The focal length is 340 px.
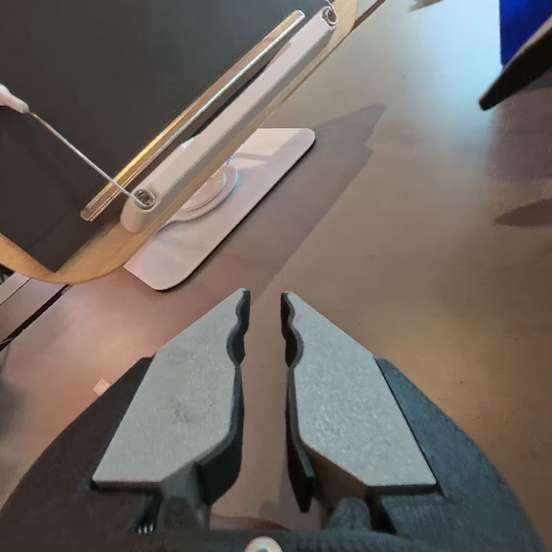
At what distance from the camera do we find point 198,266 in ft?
0.994

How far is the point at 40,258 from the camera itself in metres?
0.188

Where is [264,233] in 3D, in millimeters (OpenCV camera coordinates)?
(-11, -33, 294)

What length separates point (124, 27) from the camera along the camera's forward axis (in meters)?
0.225

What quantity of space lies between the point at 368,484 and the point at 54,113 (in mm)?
240

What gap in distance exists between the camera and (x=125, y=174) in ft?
0.693

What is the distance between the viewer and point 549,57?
0.546ft

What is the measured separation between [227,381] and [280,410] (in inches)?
4.19

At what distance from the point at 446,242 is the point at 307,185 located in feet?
0.459

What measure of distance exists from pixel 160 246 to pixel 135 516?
0.319m

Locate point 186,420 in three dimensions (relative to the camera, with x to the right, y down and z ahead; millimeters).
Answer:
(-20, 33, 72)

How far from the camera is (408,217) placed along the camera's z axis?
0.236 meters

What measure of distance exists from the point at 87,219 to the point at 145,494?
181 mm

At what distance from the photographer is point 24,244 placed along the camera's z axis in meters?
0.187

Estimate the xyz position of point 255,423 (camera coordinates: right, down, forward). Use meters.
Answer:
(-0.012, 0.083, 0.178)

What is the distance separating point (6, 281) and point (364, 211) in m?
0.517

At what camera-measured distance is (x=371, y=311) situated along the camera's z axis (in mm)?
197

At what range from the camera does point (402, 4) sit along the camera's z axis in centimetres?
49.5
